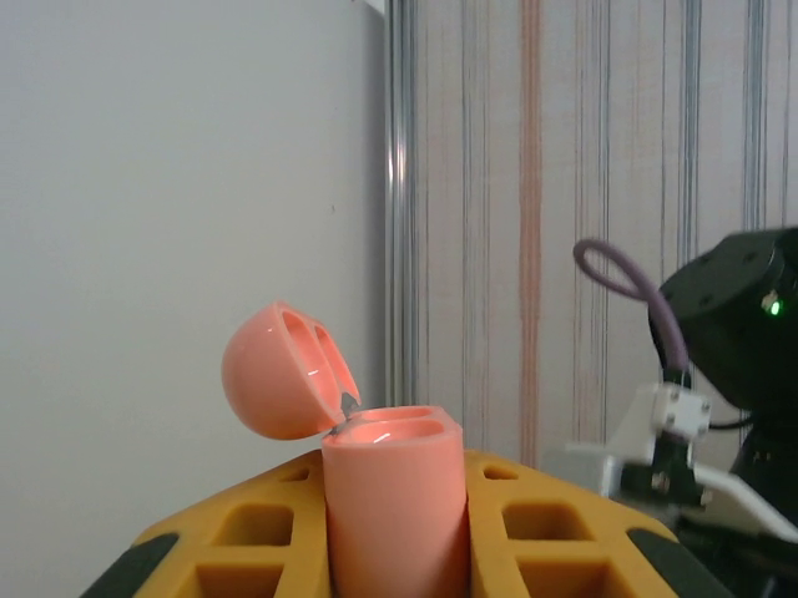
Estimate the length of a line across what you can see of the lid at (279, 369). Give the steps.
Physical size ≈ 2.3 cm
Opposite edges: (251, 318), (316, 434)
Size in pixels = sqrt((316 - 251)^2 + (434 - 318)^2) = 133 px
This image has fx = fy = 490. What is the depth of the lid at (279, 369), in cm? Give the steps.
Depth = focal length * physical size / size in pixels = 490 * 2.3 / 133 = 8.5 cm
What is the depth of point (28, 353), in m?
0.504
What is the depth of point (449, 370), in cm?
90.1
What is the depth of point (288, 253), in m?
0.798
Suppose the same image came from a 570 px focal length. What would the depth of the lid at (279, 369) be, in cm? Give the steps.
Depth = focal length * physical size / size in pixels = 570 * 2.3 / 133 = 9.9 cm
